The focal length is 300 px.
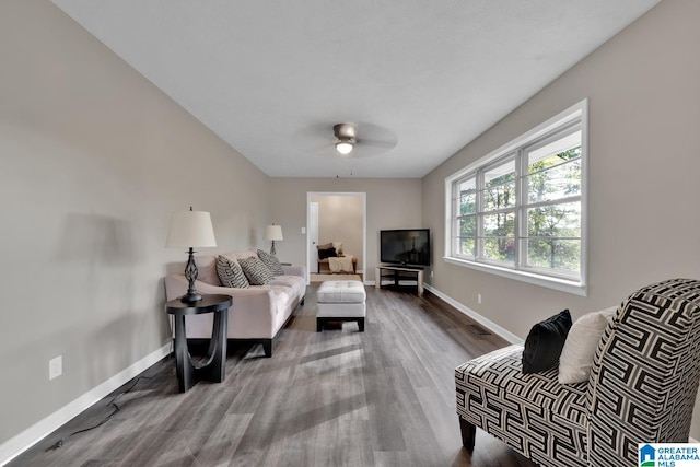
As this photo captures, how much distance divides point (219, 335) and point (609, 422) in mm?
2313

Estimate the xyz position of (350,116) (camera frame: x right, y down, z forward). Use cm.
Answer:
(1, -126, 326)

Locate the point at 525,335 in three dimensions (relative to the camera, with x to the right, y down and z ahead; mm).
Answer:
(1690, 979, 2930)

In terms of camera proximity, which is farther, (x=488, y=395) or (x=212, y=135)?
(x=212, y=135)

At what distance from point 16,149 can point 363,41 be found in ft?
6.70

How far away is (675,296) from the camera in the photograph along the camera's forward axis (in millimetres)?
967

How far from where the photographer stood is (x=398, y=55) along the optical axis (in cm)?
218

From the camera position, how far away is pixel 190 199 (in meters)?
3.27

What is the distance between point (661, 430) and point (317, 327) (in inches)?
115

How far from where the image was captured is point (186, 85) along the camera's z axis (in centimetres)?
264

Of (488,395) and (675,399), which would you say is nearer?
(675,399)

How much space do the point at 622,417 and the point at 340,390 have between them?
1.63 meters

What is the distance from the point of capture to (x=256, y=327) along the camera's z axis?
9.12 feet

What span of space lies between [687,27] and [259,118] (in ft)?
10.8

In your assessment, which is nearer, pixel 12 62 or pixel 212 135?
pixel 12 62

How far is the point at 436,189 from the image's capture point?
5805mm

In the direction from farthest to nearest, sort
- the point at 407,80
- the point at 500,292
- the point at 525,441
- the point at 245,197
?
1. the point at 245,197
2. the point at 500,292
3. the point at 407,80
4. the point at 525,441

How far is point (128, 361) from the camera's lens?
7.71ft

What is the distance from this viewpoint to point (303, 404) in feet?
6.70

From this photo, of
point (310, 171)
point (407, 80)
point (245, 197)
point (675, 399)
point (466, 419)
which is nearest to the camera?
point (675, 399)

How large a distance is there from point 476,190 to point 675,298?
138 inches

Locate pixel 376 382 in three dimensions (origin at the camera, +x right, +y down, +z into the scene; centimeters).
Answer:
(21, 114, 234)

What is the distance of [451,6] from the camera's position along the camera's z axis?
5.60ft
